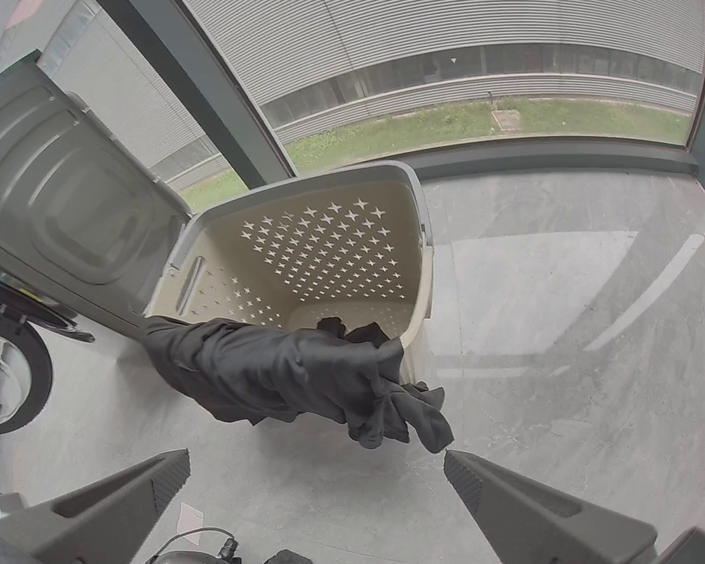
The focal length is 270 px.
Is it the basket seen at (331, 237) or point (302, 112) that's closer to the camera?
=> the basket seen at (331, 237)
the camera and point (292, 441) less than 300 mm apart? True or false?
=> false
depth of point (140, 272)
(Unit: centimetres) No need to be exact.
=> roughly 51 cm
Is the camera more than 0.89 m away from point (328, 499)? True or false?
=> false
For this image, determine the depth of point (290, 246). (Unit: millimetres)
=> roughly 493 mm
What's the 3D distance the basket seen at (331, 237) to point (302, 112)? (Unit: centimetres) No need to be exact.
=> roughly 50 cm
